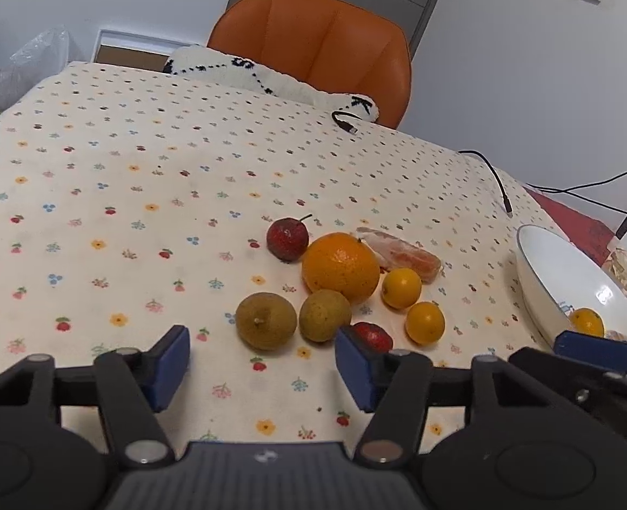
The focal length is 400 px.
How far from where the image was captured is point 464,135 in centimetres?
140.6

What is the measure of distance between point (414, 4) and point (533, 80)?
754 millimetres

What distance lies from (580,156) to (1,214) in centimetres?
125.8

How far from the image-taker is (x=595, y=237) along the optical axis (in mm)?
668

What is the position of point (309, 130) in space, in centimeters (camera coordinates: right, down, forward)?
(-0.3, -13.8, 43.3)

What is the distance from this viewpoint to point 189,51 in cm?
76.0

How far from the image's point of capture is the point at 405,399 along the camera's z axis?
0.08 metres

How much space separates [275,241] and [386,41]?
800mm

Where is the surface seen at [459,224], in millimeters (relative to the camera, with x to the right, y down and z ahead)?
(147, -29, 385)

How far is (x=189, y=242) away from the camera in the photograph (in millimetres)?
220

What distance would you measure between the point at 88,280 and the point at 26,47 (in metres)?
1.41

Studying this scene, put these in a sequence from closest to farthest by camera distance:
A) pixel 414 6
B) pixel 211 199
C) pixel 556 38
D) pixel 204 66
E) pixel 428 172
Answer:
pixel 211 199
pixel 428 172
pixel 204 66
pixel 556 38
pixel 414 6

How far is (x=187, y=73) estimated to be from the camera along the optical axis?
0.73 meters

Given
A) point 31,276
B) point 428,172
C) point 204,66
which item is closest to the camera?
point 31,276

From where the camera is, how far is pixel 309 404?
170mm

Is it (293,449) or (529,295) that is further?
(529,295)

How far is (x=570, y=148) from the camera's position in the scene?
3.226 feet

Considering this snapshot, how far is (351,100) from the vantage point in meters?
0.82

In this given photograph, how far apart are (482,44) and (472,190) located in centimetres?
117.5

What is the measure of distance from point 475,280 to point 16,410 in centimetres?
32.0

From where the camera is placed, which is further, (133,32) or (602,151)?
(133,32)

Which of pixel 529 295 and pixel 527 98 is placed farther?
pixel 527 98

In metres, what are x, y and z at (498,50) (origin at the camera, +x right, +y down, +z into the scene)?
(0.705, -0.730, 1.228)
